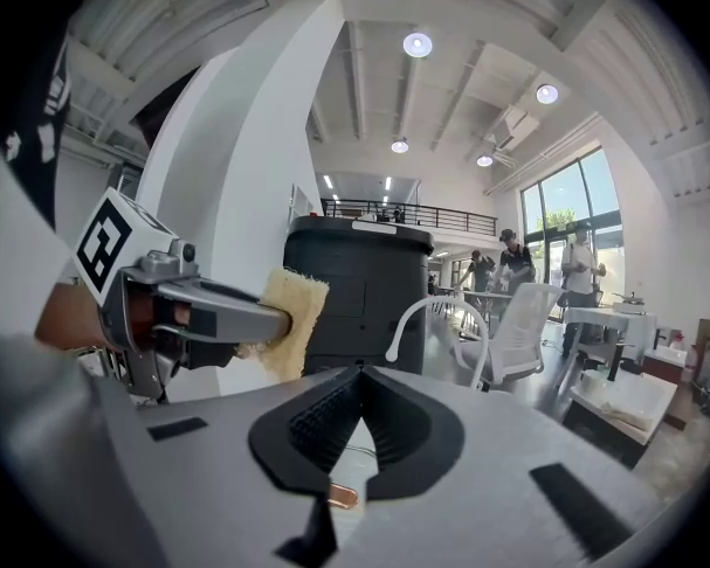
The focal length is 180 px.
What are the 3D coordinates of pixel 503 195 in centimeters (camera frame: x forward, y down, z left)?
(490.5, -331.3, -556.9)

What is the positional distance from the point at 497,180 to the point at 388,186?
4138mm

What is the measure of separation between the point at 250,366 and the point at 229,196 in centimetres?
34.0

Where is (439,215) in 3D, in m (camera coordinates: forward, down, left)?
(5.651, -2.456, -3.010)

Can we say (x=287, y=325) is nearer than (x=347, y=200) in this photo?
Yes

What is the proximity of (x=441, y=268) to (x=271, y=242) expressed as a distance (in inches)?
267.43

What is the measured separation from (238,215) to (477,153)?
7245mm

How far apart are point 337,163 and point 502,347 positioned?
255.57 inches

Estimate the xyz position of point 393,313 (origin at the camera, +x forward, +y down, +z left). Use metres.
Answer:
(0.569, 0.099, -0.127)

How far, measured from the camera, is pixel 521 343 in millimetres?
731

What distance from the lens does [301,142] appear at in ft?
1.467

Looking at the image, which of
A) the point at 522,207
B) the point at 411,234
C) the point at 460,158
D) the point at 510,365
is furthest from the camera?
the point at 460,158

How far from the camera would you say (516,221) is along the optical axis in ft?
14.584

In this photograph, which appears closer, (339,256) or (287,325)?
(287,325)

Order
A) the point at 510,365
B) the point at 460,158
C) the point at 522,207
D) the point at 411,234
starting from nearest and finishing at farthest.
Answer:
the point at 411,234
the point at 510,365
the point at 522,207
the point at 460,158

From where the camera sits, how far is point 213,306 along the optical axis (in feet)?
0.329

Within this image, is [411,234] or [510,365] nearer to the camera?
[411,234]

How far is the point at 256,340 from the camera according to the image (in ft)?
0.394

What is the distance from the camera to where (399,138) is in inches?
182.74

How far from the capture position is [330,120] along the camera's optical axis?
4287 millimetres

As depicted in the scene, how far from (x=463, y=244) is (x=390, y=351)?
6.716 m

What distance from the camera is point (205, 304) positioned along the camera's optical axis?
0.319 feet

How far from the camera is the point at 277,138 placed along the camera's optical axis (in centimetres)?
32.7
